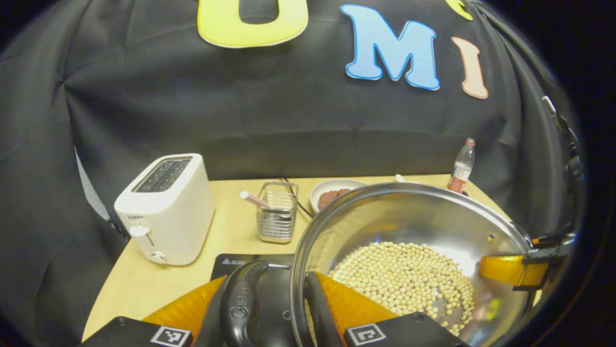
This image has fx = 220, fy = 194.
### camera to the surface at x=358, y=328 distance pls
0.065 m

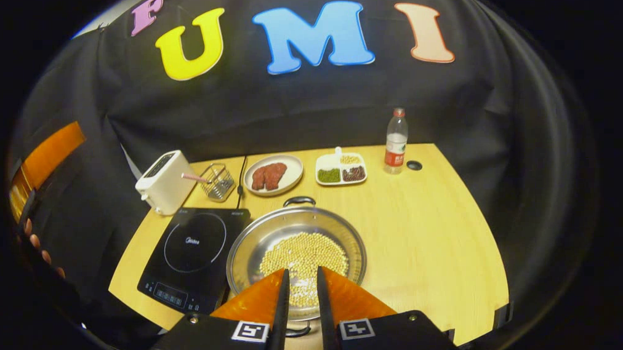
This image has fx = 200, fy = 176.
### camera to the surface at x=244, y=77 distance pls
0.558 m

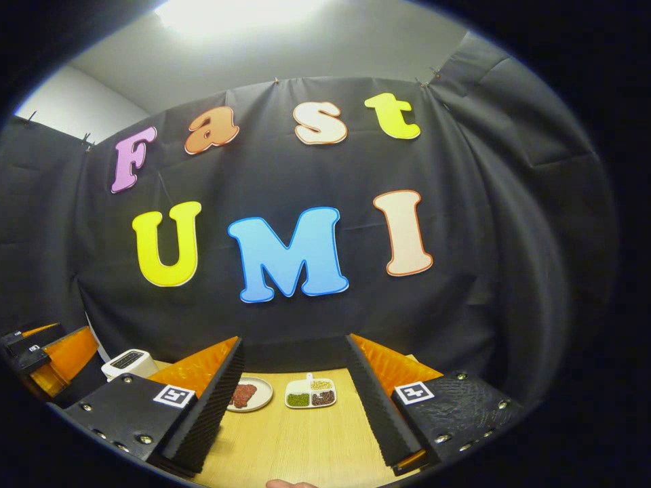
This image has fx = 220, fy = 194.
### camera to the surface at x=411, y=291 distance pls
0.666 m

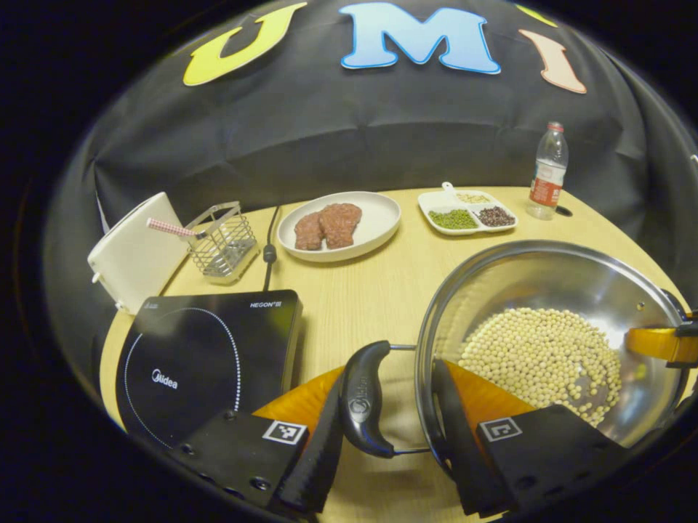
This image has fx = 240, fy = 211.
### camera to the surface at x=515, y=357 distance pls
0.152 m

